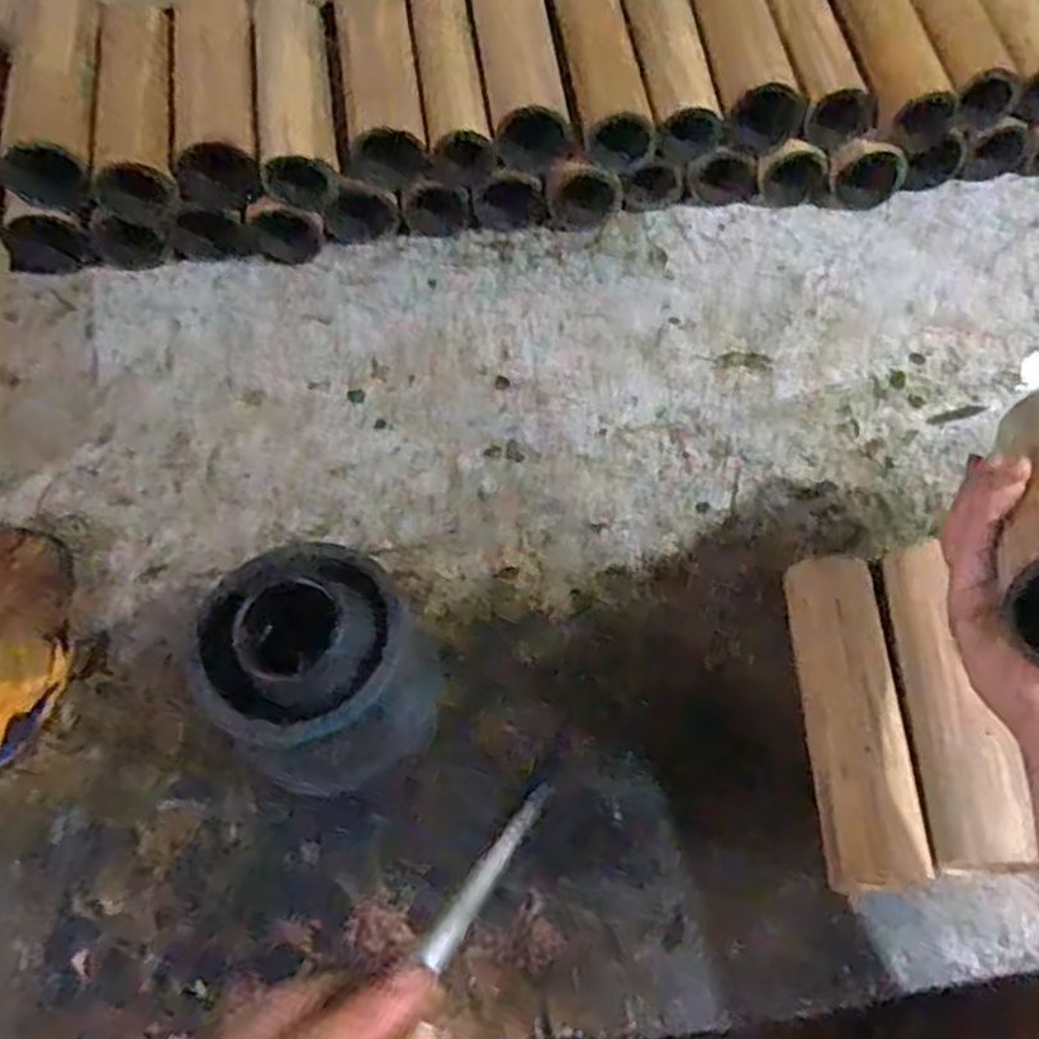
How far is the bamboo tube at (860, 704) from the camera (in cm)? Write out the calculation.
Opposite edges: (815, 558), (884, 888)
Real size ≈ 18.6 cm
Apparent size = √((884 - 815)² + (888 - 558)²) = 337 px
Focal length ≈ 870 px
Distance from the camera = focal length × real size / apparent size = 870 × 18.6 / 337 = 48.0 cm
